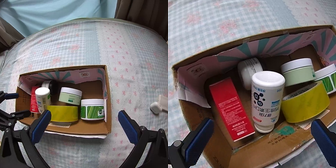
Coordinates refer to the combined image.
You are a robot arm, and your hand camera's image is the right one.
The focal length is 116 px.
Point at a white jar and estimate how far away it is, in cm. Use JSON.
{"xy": [249, 71], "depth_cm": 18.8}
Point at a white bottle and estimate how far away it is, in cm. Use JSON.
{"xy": [266, 101], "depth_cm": 16.5}
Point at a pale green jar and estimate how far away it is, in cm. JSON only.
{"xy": [297, 72], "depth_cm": 20.1}
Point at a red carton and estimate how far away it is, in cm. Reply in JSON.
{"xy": [230, 108], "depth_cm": 18.2}
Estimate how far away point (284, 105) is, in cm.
19.6
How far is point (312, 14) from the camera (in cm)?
31.7
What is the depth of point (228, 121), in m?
0.18
